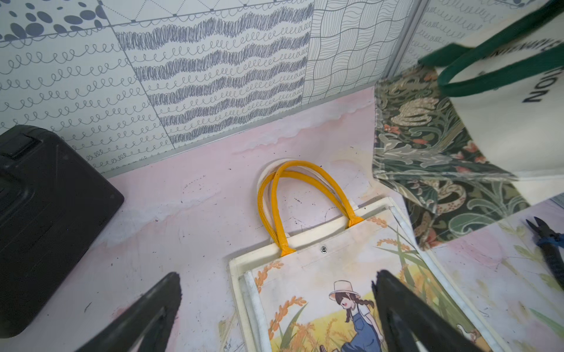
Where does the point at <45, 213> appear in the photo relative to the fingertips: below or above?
above

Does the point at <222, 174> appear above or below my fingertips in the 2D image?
above

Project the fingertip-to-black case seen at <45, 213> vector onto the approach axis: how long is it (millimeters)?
171

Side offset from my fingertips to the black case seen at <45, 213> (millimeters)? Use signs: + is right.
-341

